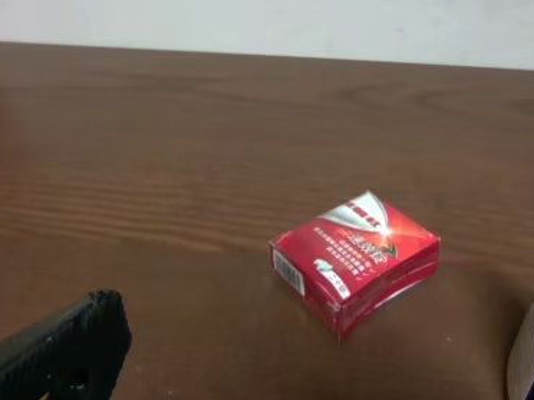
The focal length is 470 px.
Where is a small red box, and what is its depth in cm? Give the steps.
Pixel: (355, 257)
Opposite edges: (300, 293), (408, 218)
Span in pixels = sqrt((408 - 300)**2 + (293 - 218)**2) = 131 px
True span ~ 8.5 cm
Distance from the camera = focal length * true span / span in pixels = 470 * 8.5 / 131 = 30.5 cm
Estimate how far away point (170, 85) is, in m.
0.55
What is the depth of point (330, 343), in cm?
27.3
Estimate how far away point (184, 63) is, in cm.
60.9
